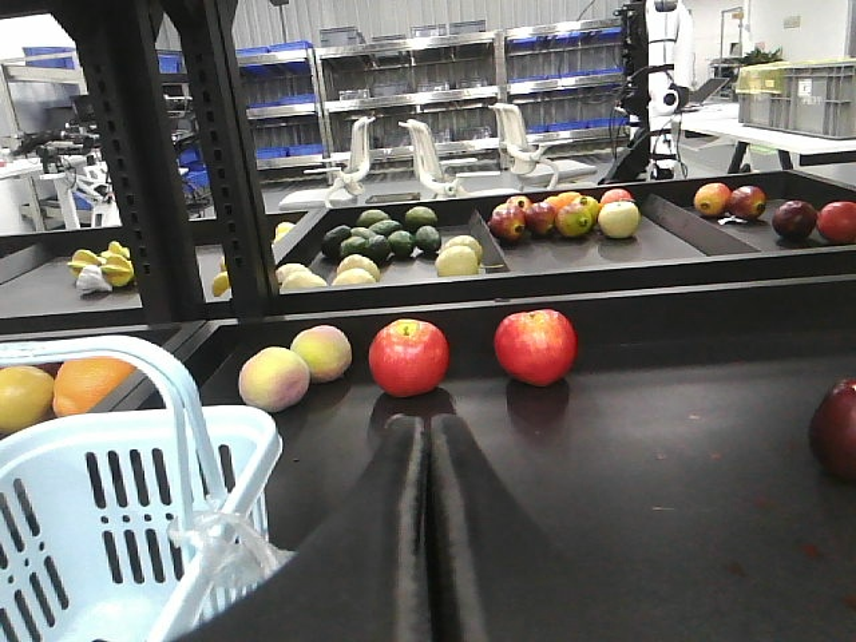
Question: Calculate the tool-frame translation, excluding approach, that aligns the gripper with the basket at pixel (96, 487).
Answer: 9.2 inches left, 9.1 inches down.

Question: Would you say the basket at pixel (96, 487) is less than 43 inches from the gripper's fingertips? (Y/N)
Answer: Y.

